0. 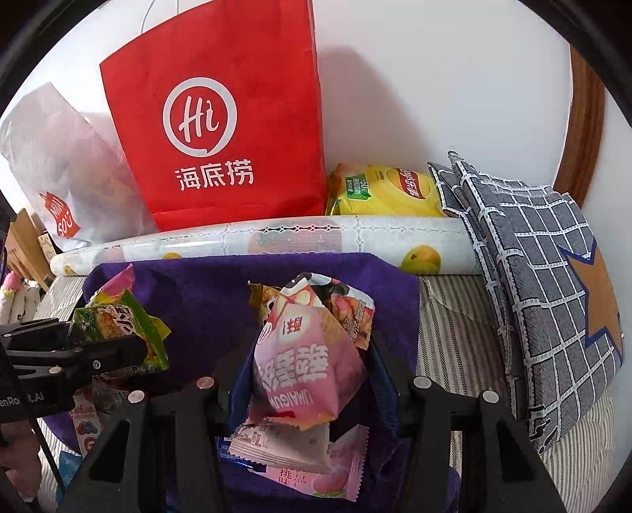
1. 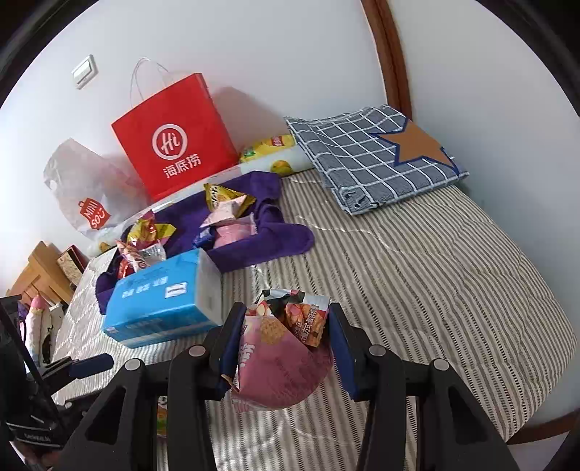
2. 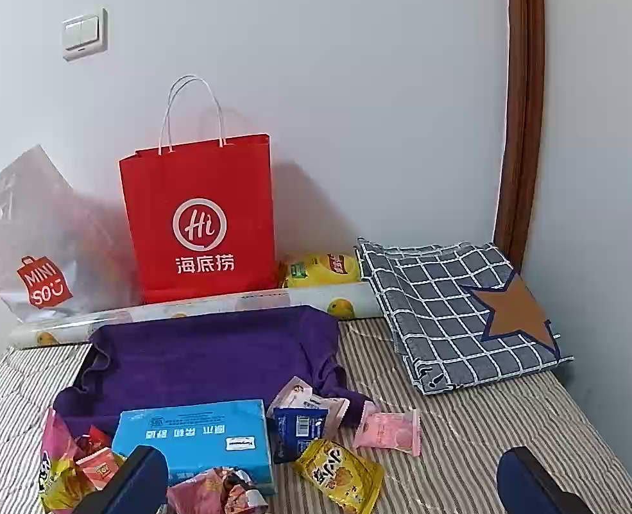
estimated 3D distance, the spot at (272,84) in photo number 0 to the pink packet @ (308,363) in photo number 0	20.0 cm
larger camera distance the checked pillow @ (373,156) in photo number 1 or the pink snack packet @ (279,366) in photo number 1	The checked pillow
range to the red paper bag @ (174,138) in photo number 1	38.7 cm
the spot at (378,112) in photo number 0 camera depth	26.7 cm
